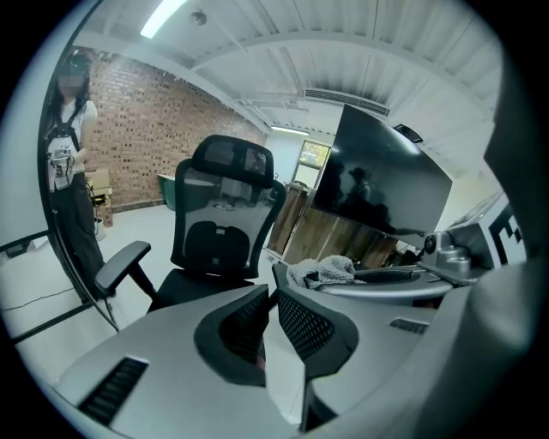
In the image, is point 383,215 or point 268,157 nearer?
point 268,157

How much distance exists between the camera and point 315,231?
1366mm

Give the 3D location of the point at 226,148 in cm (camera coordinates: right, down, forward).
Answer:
(-19.3, -27.0, 46.3)

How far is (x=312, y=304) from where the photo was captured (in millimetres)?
70

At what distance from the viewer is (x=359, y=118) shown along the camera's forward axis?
0.784m

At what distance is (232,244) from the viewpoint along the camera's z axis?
599 millimetres

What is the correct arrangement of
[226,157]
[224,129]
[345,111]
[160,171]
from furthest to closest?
[224,129]
[160,171]
[345,111]
[226,157]

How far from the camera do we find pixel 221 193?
0.524 meters

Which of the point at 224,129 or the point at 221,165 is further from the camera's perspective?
the point at 224,129

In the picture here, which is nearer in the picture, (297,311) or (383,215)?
(297,311)

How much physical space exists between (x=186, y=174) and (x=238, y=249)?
0.413 meters

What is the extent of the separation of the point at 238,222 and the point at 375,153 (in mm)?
1135

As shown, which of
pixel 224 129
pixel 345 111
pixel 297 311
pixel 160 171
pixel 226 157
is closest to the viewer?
pixel 297 311

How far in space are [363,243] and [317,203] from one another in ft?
2.220

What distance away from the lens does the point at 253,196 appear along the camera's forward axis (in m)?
0.565

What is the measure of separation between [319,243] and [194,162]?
1311mm

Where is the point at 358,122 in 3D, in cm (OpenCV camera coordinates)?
(65.8, -75.4, 79.1)

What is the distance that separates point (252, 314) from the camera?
0.078m

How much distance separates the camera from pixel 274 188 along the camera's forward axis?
57.6 cm

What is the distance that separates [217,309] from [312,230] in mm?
1390

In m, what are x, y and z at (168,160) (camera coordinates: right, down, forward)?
(-1.976, -1.038, 1.888)

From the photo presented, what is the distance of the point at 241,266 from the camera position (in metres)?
0.636

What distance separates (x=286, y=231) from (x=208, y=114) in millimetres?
2968
